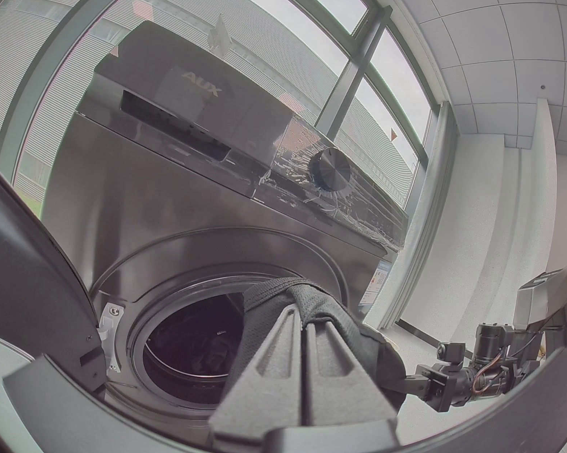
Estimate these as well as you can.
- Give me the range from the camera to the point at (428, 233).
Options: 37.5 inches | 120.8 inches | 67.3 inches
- 67.3 inches
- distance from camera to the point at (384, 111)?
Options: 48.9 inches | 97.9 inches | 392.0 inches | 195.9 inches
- 48.9 inches
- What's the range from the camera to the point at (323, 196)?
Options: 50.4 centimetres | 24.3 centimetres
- 24.3 centimetres
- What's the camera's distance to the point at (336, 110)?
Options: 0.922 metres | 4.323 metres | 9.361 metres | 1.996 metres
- 0.922 metres
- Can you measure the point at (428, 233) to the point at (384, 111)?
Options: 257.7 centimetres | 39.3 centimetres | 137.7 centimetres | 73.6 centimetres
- 137.7 centimetres
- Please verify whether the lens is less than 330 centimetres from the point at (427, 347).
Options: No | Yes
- Yes
